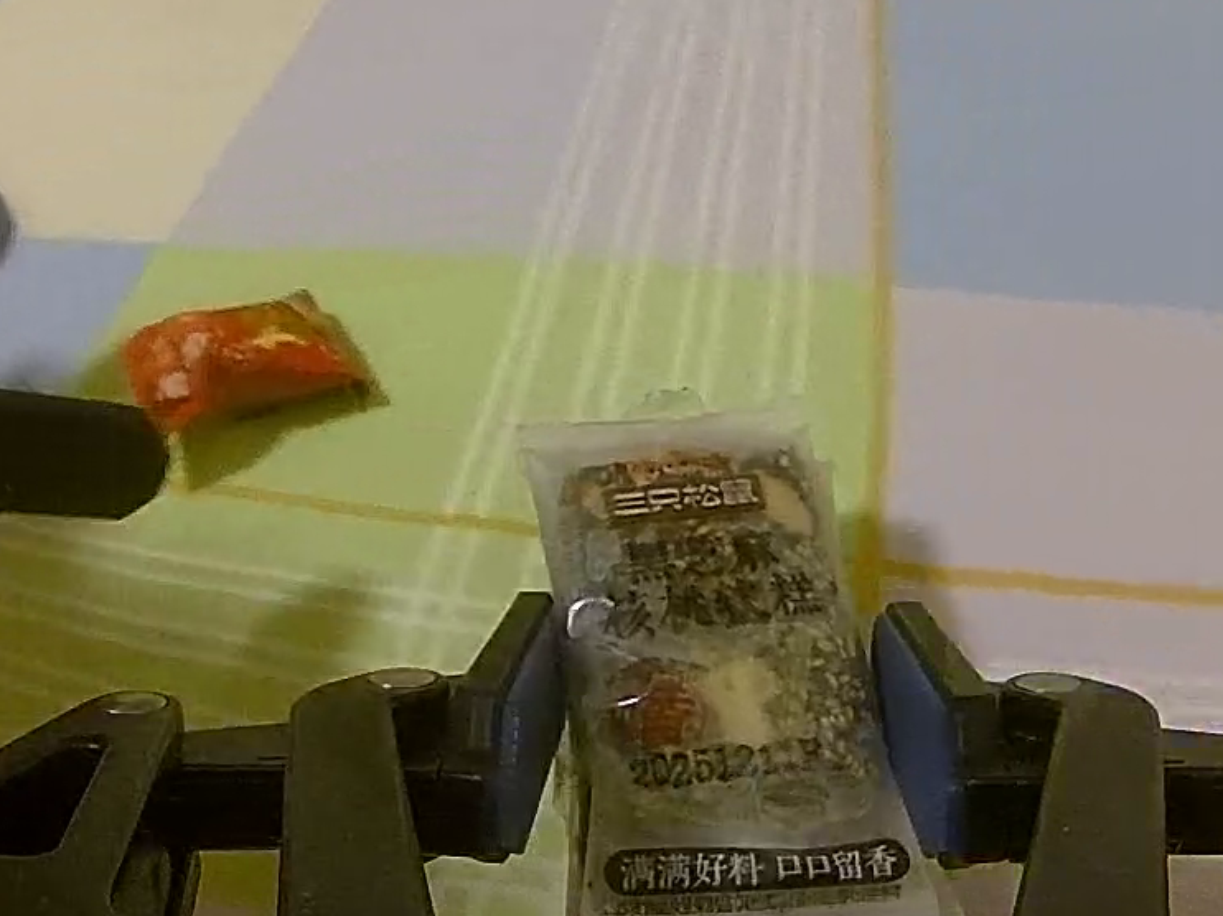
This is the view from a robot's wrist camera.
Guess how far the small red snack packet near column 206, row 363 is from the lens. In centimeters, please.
22.5 cm
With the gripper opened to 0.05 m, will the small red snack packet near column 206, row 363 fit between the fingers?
Yes
